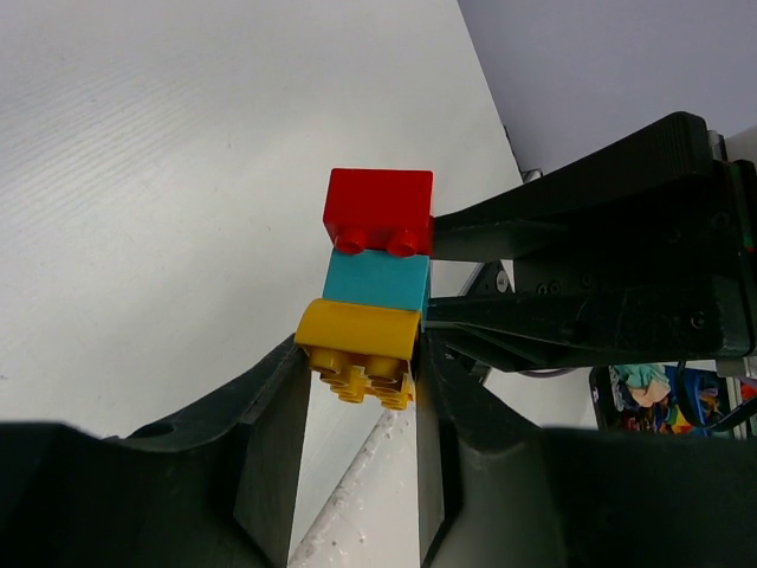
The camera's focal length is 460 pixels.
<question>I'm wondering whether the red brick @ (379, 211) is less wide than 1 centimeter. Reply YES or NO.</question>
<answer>NO</answer>
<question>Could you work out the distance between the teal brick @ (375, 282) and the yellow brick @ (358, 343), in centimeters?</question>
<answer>Roughly 2.7 centimeters in a straight line.</answer>
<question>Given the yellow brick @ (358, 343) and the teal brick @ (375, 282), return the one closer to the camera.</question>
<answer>It looks like the yellow brick is nearer.</answer>
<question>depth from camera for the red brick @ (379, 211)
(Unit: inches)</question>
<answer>Its depth is about 5.4 inches.</answer>
